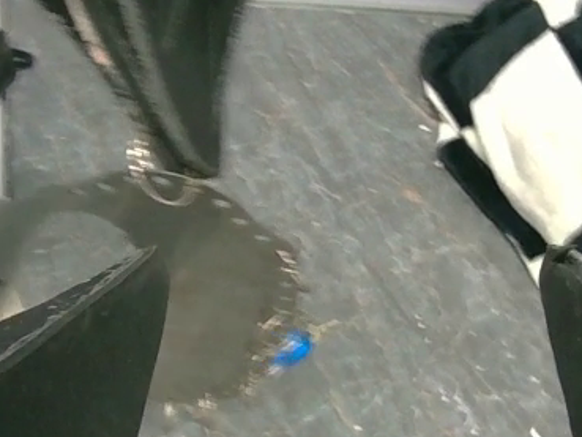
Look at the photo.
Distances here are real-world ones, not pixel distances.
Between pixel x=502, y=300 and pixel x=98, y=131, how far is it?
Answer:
It comes to 14.5 inches.
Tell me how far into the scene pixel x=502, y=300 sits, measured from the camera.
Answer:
Around 22.6 inches.
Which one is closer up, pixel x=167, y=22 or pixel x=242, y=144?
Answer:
Looks like pixel x=167, y=22.
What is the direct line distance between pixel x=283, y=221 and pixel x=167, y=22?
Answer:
Looks like 14.8 inches.
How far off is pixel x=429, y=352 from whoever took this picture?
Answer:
That's 20.7 inches.
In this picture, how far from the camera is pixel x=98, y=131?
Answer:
22.9 inches.
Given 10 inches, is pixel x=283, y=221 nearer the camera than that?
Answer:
no
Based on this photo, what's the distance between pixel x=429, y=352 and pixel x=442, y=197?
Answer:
I'd say 6.4 inches.
